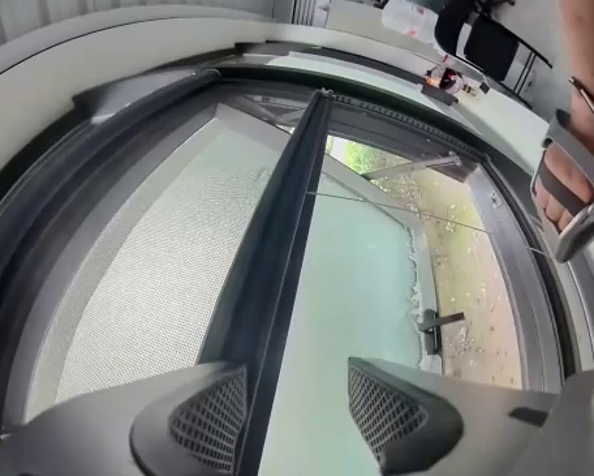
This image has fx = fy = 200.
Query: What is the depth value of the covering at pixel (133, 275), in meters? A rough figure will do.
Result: 0.24 meters.
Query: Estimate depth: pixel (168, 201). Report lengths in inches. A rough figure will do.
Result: 13 inches.
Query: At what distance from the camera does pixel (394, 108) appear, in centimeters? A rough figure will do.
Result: 44 centimeters.
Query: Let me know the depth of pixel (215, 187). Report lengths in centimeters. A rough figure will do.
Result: 39 centimeters.
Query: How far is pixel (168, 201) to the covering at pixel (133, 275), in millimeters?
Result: 147 millimeters.
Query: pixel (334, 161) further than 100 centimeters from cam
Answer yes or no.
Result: No.
